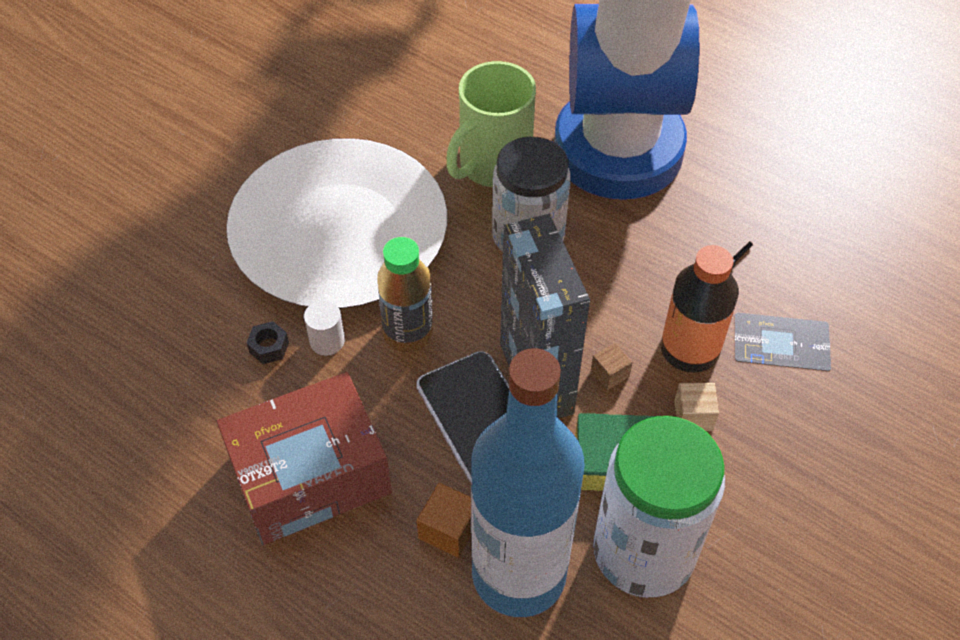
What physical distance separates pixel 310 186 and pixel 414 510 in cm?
37.1

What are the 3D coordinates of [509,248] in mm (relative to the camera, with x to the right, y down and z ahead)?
(23, -57, 915)

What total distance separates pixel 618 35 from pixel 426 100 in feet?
0.965

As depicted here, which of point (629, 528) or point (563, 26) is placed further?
point (563, 26)

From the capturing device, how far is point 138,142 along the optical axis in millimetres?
1197

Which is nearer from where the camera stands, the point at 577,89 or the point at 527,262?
the point at 527,262

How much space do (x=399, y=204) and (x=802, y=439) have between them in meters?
0.443

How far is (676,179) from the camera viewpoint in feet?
3.837

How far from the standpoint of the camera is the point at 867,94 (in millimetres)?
1240

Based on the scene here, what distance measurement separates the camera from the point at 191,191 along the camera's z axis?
115.9 cm

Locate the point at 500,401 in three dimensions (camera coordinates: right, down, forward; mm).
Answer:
(18, 71, 1009)

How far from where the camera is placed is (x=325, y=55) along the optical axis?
4.177 feet

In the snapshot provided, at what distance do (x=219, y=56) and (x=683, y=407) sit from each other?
65.6 centimetres

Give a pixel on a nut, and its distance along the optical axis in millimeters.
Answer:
(265, 334), 1049 millimeters

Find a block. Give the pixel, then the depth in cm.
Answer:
(697, 404), 98.2 cm

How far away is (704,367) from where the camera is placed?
1.032 metres

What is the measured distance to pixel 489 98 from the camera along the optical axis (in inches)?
45.59

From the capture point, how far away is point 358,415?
3.069 ft

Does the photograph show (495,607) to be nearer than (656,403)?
Yes
